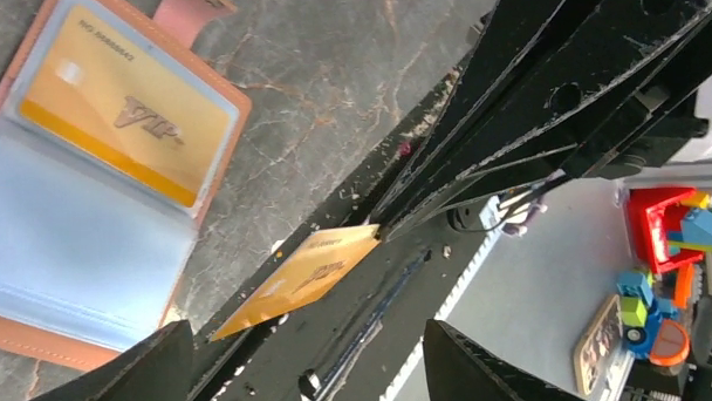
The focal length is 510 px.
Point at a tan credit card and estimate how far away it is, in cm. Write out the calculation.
Location: (107, 99)
Edges: (46, 57), (217, 152)
Span in pixels = sqrt((217 - 46)^2 + (152 - 57)^2) = 196 px
Actual span: about 8.4 cm
Depth = focal length * actual span / span in pixels = 510 * 8.4 / 196 = 21.9 cm
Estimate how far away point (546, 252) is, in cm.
55.4
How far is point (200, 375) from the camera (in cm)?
28.1
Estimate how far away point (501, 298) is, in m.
0.492
